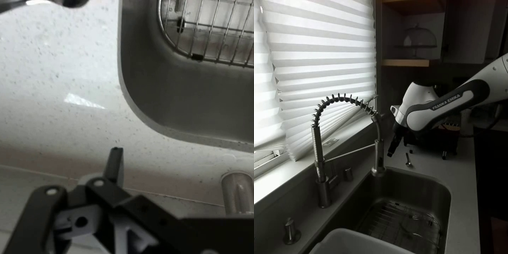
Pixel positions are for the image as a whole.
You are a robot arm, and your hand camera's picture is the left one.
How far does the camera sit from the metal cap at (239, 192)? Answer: 13 inches
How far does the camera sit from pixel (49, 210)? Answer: 4 inches
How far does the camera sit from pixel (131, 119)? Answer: 13 inches
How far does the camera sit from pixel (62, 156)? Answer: 16 inches
